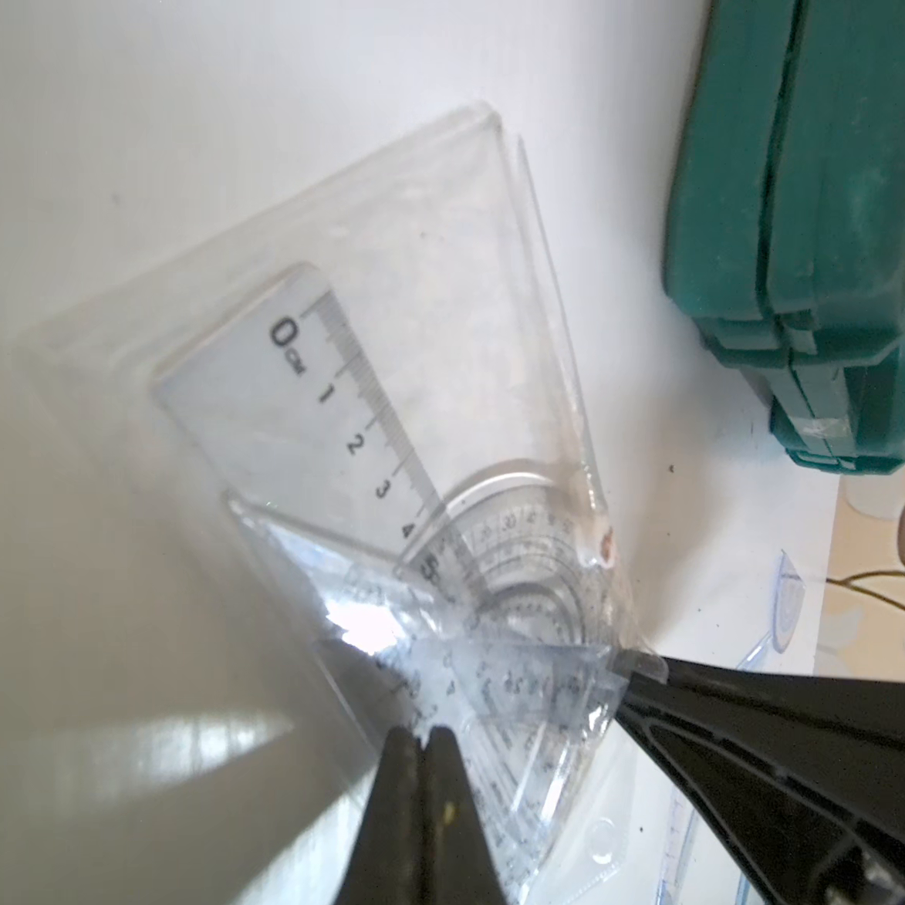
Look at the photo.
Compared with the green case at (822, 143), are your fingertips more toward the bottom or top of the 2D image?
bottom
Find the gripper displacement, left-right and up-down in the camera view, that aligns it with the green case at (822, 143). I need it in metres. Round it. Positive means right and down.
(0.10, -0.10)
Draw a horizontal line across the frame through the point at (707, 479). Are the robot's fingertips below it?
yes
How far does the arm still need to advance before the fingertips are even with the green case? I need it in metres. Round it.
0.09
